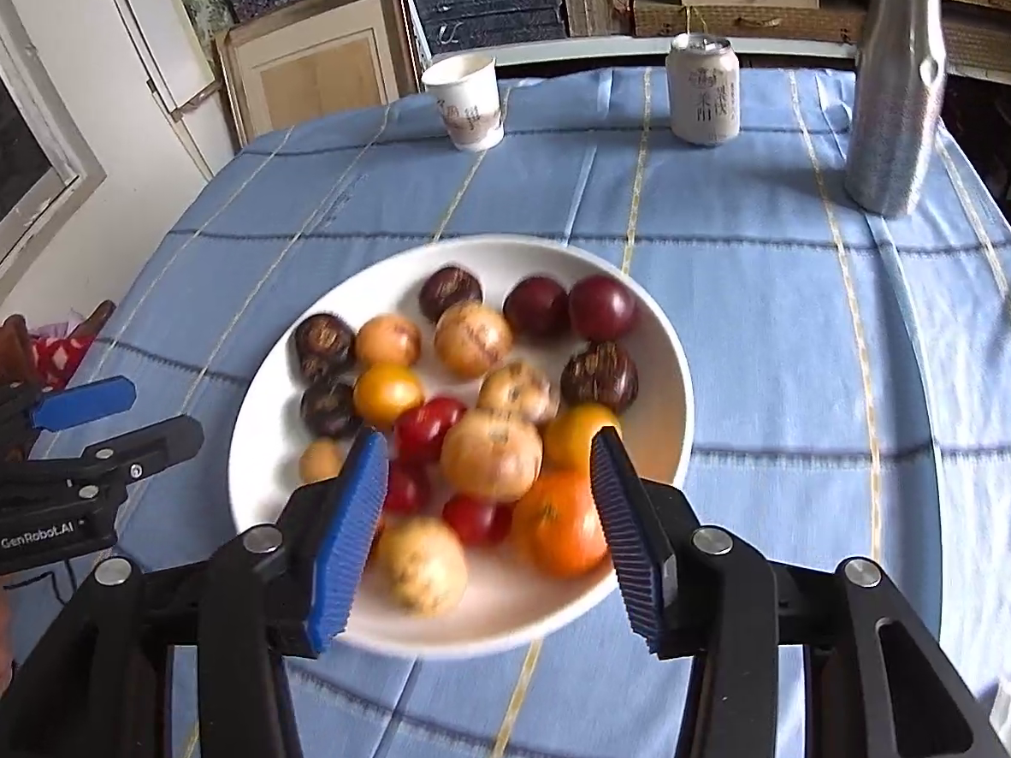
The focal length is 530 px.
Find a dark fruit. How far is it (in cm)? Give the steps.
Location: (604, 374)
Endpoints: (565, 368), (638, 382)
Size in the image = sqrt((638 - 565)^2 + (382 - 368)^2) = 74 px
Physical size ≈ 3.9 cm
Distance from the camera = focal length * physical size / size in the image = 530 * 3.9 / 74 = 27.9 cm
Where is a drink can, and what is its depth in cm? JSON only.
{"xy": [703, 65], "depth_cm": 37.3}
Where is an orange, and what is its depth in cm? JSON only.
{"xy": [556, 524], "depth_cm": 19.8}
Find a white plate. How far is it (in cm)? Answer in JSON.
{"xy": [509, 606], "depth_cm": 20.6}
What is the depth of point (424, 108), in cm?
59.9
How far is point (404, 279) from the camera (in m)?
0.36
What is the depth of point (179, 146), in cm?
132.8
